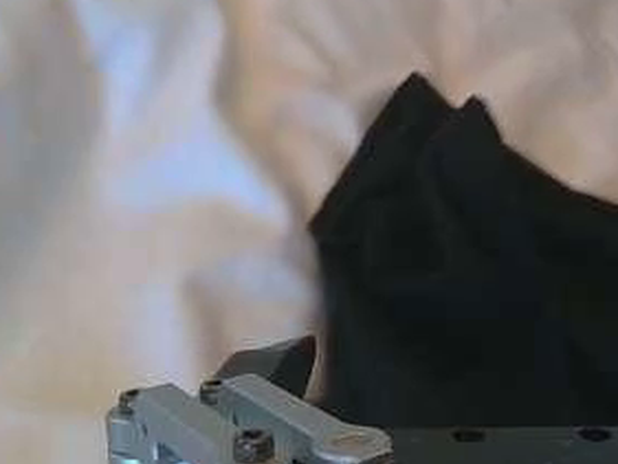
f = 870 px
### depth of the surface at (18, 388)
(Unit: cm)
I'd say 27.1 cm.

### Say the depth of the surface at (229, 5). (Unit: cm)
Looks like 41.5 cm.

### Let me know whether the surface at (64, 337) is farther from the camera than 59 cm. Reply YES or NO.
NO.

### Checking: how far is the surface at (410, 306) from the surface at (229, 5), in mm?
Best guess: 190 mm.

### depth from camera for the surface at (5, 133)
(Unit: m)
Roughly 0.309 m from the viewpoint.

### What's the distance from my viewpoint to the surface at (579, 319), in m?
Looks like 0.319 m.

